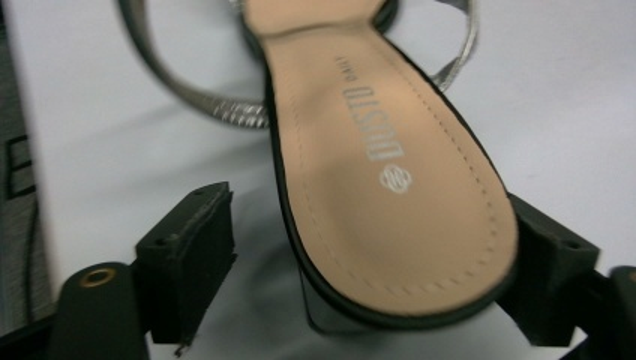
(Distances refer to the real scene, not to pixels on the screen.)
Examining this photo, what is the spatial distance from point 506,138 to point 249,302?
0.130 meters

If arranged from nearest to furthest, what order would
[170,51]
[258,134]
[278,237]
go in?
[278,237]
[258,134]
[170,51]

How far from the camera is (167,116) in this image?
152mm

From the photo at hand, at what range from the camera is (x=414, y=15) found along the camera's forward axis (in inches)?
7.30

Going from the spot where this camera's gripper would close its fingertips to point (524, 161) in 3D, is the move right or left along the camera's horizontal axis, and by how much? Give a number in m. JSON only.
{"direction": "right", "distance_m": 0.080}

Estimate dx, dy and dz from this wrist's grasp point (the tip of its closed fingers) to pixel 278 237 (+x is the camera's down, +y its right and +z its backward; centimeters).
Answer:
(1.6, -2.6, -1.5)

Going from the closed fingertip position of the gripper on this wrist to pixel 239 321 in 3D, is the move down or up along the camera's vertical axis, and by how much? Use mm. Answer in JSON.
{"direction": "down", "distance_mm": 44}

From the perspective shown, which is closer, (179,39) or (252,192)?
(252,192)

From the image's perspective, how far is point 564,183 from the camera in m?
0.136

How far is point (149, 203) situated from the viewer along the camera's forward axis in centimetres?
13.4

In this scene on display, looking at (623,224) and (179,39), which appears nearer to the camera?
(623,224)

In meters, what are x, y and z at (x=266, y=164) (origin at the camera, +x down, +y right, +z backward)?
(-0.007, -0.022, -0.141)

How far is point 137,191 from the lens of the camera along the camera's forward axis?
5.35 inches

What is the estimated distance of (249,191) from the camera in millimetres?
135

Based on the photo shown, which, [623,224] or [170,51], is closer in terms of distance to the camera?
[623,224]

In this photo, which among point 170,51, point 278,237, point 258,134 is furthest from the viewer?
point 170,51

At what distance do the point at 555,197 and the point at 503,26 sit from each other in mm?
103

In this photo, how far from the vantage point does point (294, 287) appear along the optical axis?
0.392 feet

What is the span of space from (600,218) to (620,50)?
10.4 cm

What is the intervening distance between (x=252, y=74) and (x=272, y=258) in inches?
3.72

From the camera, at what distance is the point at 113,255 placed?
0.397 ft

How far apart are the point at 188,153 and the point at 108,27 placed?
10.0cm

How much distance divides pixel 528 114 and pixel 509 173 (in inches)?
1.40

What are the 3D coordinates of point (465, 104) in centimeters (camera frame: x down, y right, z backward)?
(-3.6, 7.2, -15.5)

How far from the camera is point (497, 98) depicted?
157 mm

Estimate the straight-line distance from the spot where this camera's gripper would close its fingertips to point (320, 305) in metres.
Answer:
0.040

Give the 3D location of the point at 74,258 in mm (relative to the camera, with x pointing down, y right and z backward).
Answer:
(29, -88, -118)
